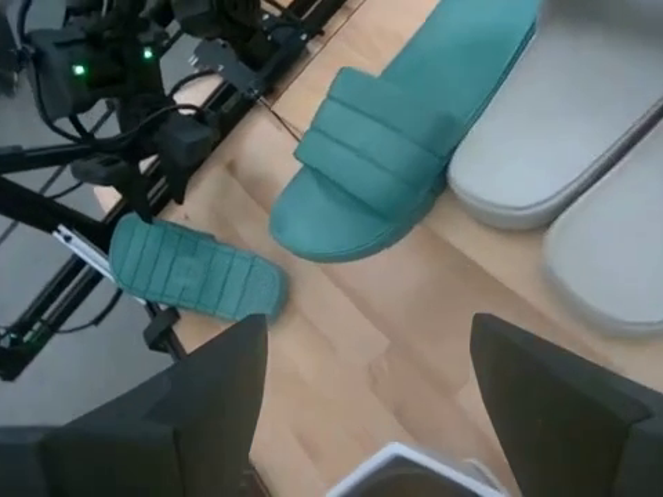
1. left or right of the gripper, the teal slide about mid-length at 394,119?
right
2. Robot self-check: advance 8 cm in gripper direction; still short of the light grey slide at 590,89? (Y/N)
Y
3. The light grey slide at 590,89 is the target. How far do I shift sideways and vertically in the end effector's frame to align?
right by 14.6 cm, up by 5.4 cm
